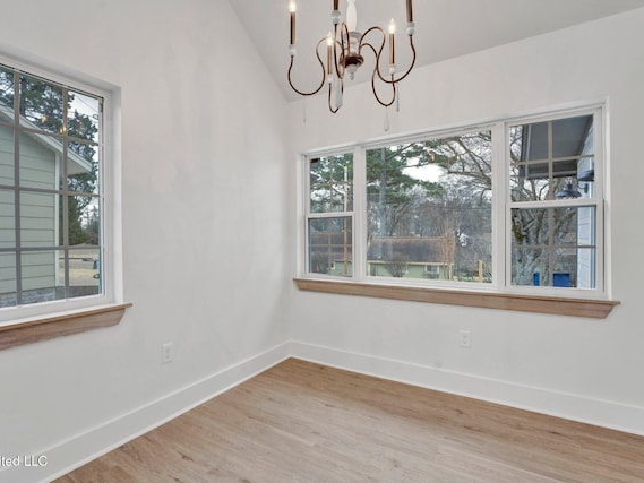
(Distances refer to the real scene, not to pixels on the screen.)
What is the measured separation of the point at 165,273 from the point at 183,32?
5.51ft

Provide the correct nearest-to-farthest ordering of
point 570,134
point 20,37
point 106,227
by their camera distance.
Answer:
point 20,37 < point 106,227 < point 570,134

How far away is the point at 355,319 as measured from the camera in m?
3.13

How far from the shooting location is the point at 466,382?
2642 mm

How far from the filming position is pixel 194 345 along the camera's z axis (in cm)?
244

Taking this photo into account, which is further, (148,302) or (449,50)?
(449,50)

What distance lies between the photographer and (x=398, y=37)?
258 centimetres

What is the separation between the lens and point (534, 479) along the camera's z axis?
1.75 metres

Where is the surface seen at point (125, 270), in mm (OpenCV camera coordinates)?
(-1197, 179, 2007)

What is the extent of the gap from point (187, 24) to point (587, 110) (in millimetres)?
2826

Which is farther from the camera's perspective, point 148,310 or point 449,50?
point 449,50

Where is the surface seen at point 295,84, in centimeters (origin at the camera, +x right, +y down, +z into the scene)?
(-25, -149, 319)

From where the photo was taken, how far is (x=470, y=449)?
1.97 m

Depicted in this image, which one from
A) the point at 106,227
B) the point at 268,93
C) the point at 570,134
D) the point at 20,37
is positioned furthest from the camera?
the point at 268,93

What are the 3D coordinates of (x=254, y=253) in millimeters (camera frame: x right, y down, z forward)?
(-612, 112, 3007)

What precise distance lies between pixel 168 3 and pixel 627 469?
3841mm

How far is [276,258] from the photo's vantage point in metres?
3.30

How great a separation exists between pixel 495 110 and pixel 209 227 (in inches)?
89.9

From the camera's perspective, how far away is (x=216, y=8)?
8.46 feet

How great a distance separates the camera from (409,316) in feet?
9.47

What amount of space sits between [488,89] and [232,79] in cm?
197

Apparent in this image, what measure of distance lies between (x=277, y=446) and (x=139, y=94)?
7.53 ft

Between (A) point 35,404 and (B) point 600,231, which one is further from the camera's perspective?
(B) point 600,231
